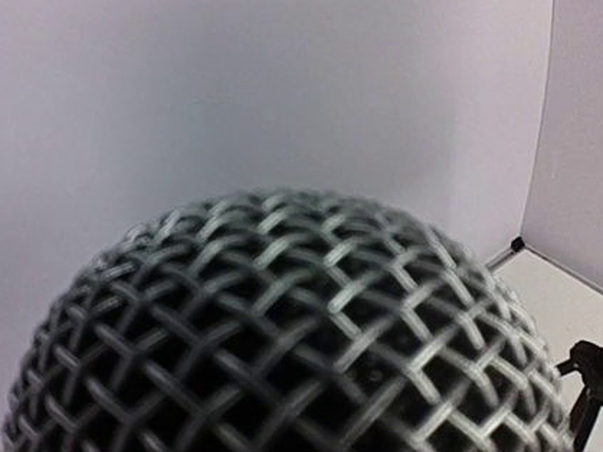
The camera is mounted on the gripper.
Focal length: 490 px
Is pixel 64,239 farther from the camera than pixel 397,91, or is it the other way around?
pixel 397,91
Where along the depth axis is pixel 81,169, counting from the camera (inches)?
16.5 in
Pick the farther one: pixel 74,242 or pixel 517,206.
pixel 517,206
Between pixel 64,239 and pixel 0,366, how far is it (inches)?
6.6 in
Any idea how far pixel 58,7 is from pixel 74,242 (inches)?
8.8 in
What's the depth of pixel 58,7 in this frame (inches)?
13.6 in
